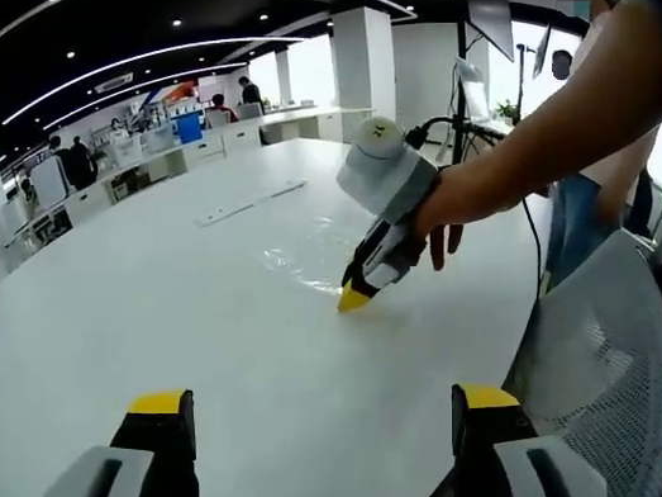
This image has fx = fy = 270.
Q: Would you say the point at <365, 491> sits under 3 inches away from the camera?
A: Nope.
Q: Say the depth of the point at <244, 417>. (in inches)
A: 7.9 inches.
Q: Given the large white desk seen at <137, 292> and the point at <353, 439>, return the one closer to the camera.
A: The point at <353, 439>.
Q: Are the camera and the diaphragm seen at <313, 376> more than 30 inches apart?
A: Not in this picture.
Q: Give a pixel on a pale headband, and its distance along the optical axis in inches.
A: Not visible.
